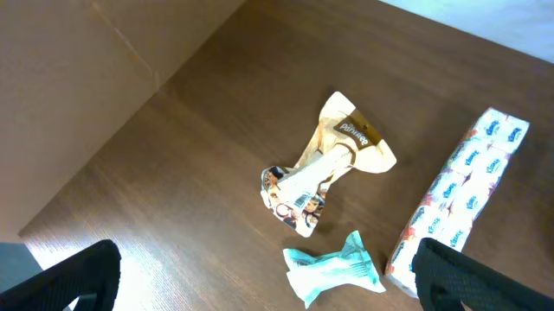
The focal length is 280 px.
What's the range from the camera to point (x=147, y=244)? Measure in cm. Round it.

Estimated at 47 cm.

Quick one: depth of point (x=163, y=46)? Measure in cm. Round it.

Maybe 55 cm.

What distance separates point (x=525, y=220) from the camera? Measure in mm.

389 mm.

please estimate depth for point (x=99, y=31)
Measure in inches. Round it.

I'd say 17 in.

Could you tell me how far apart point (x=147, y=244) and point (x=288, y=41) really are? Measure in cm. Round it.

47 cm

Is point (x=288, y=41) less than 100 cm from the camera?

yes

